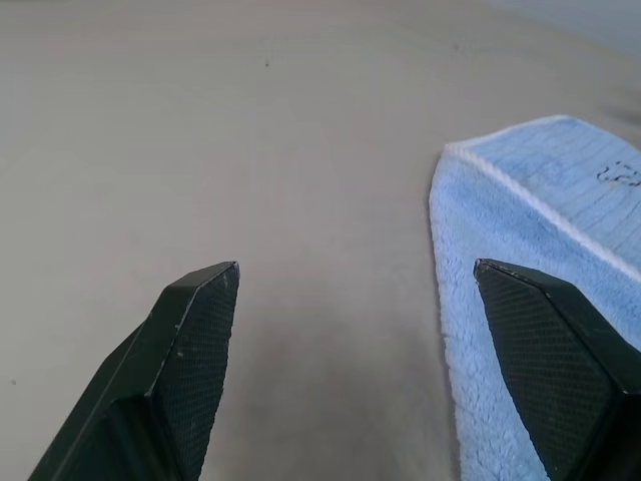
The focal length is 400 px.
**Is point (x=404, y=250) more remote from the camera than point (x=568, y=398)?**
Yep

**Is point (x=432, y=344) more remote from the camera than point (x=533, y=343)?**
Yep

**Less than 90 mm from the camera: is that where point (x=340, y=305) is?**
Nope

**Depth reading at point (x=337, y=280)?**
~207 mm

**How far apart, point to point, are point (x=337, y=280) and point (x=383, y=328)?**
~35 mm

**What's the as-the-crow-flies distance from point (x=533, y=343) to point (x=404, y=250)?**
~153 mm

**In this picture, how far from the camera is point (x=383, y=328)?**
~190 mm

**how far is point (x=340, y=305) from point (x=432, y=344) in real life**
~48 mm

